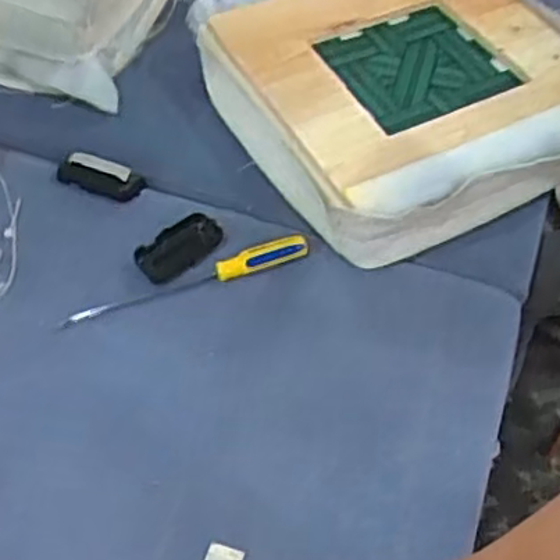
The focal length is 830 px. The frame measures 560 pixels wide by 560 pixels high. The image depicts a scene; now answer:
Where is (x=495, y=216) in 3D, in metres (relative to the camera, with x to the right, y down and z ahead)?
(0.272, -0.080, 1.063)

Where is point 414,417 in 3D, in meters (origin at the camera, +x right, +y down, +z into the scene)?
(0.151, 0.154, 0.927)

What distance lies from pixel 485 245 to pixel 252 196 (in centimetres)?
30.3

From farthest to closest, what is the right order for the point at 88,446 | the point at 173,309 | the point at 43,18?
the point at 43,18 → the point at 173,309 → the point at 88,446

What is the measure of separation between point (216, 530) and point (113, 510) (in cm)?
10.6

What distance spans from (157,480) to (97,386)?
132mm

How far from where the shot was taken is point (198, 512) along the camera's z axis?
0.821m

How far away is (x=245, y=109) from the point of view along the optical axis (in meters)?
1.120

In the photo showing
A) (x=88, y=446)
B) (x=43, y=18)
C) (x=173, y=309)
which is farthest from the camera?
(x=43, y=18)

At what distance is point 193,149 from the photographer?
44.41 inches

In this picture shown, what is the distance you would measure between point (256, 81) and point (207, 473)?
53.1 centimetres

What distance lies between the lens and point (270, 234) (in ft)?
3.443

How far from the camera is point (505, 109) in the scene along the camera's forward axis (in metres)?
1.083

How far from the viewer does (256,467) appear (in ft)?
2.832

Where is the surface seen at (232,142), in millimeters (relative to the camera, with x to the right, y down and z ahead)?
(-65, -188, 1152)

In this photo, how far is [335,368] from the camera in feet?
3.164

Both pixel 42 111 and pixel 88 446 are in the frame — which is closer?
pixel 88 446

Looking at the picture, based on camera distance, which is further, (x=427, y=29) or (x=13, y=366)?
(x=427, y=29)

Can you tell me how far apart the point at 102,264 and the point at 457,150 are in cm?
44.9

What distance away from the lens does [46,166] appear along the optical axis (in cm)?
112.3

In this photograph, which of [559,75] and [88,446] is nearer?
[88,446]

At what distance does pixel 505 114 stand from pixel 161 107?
1.549ft

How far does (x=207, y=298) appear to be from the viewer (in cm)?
99.1
